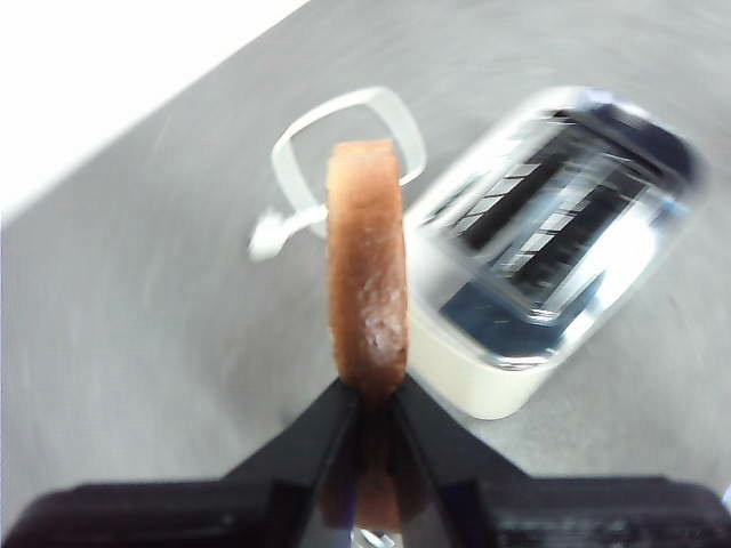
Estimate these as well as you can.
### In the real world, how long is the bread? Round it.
around 6 cm

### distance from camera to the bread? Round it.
around 11 cm

